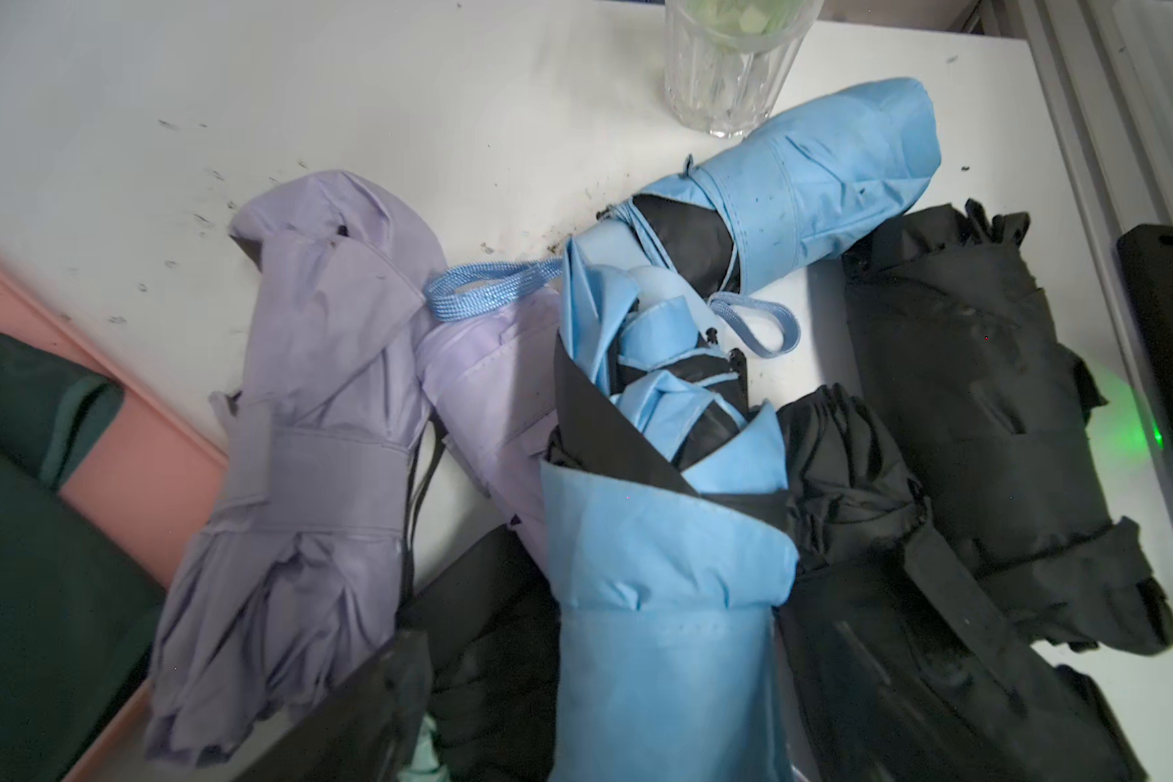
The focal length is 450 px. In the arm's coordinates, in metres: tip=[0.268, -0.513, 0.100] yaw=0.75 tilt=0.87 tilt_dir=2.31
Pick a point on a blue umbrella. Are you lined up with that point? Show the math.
Blue umbrella: at (660, 591)
Where the gripper would land if lowered straight down: (628, 646)
Error right in the image ≈ 0.007 m
Error up in the image ≈ 0.010 m
Image right, in the arm's axes = (cos(yaw), sin(yaw)) = (cos(0.75), sin(0.75)) = (0.732, 0.682)
Image up, in the arm's axes = (-sin(yaw), cos(yaw)) = (-0.682, 0.732)
Move = error right · image right + error up · image up = 0.007 · (0.732, 0.682) + 0.010 · (-0.682, 0.732) = (-0.002, 0.012) m
Goal = tip + move = (0.268, -0.513) + (-0.002, 0.012) = (0.266, -0.501) m
Length of the move = √((-0.002)² + 0.012²) = 0.012 m
Lined up (within 0.02 m)? 0.012 < 0.02, so yes
